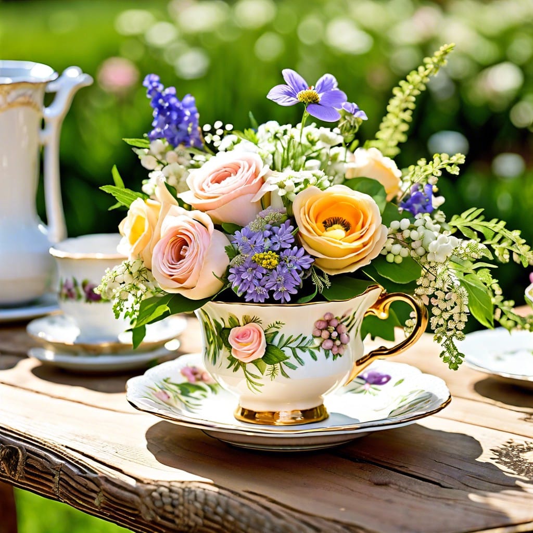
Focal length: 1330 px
**Question:** Length of the vintage teacup at (x=294, y=352) (longest side)?
1: 0.109 meters
2: 0.075 meters
**Answer:** 1

**Question:** Give me the width of the green foliage sprig at (x=406, y=103), please.
**Answer:** 0.014 meters.

**Question:** Figure out the length of the gold foot of teacup at (x=281, y=416).
1: 0.023 meters
2: 0.046 meters
3: 0.012 meters
4: 0.006 meters
**Answer:** 2

**Question:** What's the distance to the gold foot of teacup at (x=281, y=416) from the camera position?
1: 0.440 meters
2: 0.656 meters
**Answer:** 2

